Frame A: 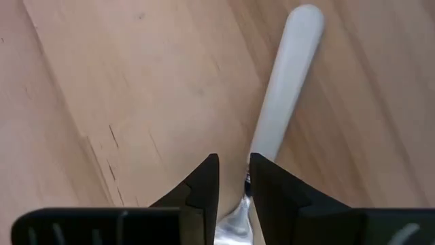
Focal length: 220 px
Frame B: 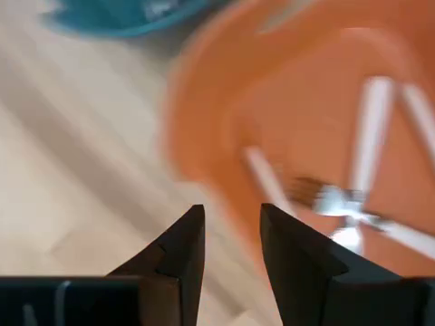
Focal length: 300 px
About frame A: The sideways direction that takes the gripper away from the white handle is left.
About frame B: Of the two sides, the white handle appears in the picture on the right.
